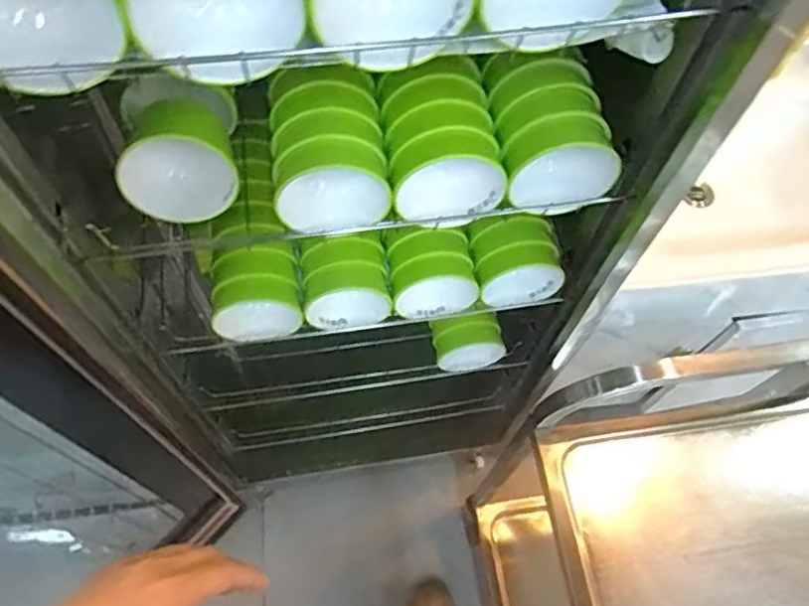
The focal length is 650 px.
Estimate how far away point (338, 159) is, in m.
0.612
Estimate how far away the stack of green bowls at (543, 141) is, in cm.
66.5
